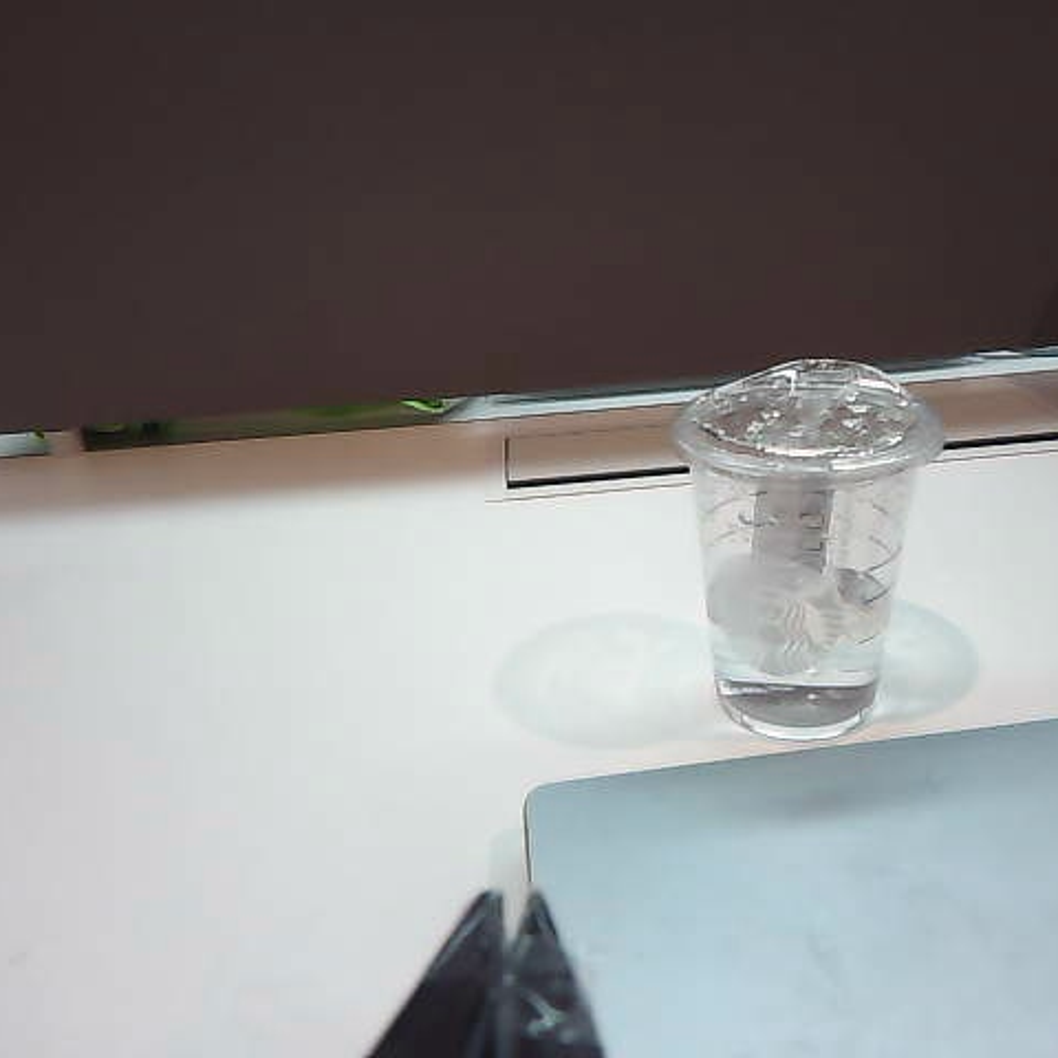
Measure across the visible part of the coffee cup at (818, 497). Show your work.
True size ≈ 14.3 cm
Edges: (797, 362), (855, 727)
Size in pixels = sqrt((855 - 797)^2 + (727 - 362)^2) = 370 px
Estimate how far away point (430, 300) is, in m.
0.692
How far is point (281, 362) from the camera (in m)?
0.702
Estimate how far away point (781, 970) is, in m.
0.264
